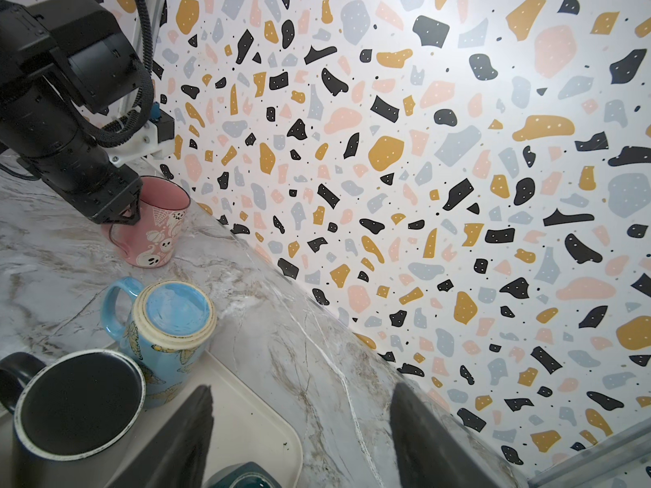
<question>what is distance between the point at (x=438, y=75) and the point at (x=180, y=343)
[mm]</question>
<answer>534 millimeters</answer>
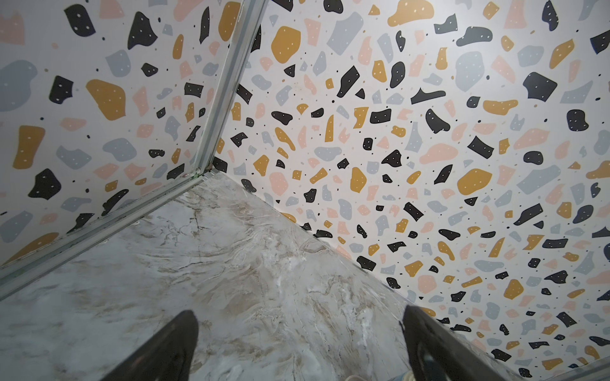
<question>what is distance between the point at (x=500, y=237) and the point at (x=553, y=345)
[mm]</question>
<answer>386 millimeters</answer>
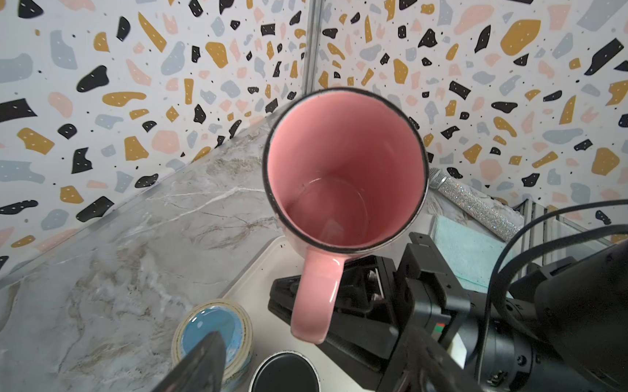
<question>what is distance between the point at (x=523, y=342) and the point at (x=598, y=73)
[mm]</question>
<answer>646 millimeters</answer>
